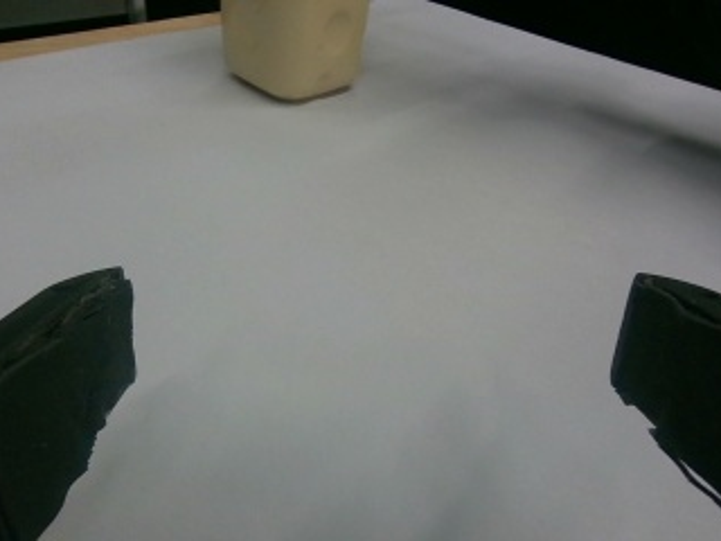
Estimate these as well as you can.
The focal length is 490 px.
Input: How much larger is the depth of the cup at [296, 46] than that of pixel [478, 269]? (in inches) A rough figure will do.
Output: 3in
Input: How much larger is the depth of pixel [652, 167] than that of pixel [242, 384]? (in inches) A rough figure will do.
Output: 7in
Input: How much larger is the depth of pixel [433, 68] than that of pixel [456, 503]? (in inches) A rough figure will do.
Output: 12in
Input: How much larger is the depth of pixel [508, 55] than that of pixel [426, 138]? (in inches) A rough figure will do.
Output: 7in
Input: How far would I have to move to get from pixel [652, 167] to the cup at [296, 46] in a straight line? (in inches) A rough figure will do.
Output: 10in
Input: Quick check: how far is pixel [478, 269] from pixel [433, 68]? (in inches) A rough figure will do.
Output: 11in
